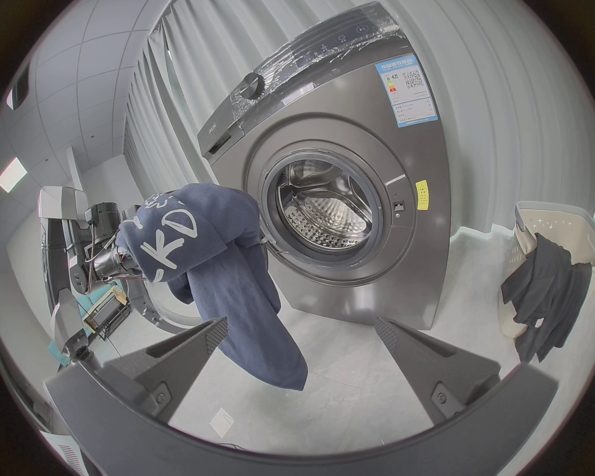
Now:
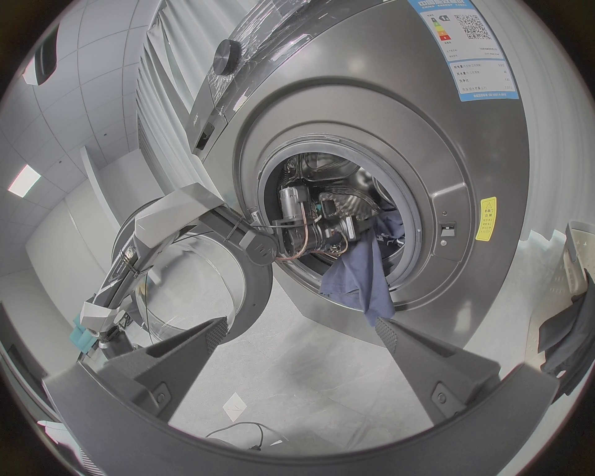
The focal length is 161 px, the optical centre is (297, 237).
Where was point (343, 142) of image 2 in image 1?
[329, 153]
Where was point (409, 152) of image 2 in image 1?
[369, 158]
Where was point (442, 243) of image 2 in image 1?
[397, 215]
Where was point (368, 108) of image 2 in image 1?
[345, 133]
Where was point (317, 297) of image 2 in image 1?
[307, 282]
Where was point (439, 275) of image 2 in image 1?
[399, 241]
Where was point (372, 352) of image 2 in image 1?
[359, 332]
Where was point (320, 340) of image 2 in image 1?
[310, 328]
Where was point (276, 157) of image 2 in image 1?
[282, 162]
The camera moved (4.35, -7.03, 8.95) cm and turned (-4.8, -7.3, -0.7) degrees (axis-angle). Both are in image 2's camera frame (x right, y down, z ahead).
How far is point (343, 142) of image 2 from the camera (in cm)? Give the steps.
In image 1: (329, 153)
Lens distortion: too large to triangulate
Depth ≈ 17.0 cm
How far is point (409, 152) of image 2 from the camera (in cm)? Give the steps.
In image 1: (369, 158)
Lens distortion: too large to triangulate
Depth ≈ 13.7 cm
